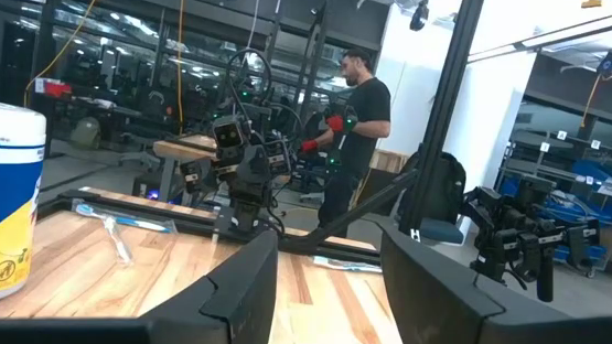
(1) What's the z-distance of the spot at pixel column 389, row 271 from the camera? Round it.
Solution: ~0.1 m
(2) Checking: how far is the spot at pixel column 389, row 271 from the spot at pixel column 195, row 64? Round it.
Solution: ~4.9 m
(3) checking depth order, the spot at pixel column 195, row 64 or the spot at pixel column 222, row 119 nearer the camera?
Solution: The spot at pixel column 222, row 119
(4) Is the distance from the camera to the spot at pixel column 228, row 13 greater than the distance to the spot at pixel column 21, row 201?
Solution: Yes
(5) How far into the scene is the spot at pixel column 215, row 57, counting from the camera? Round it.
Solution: ~4.6 m
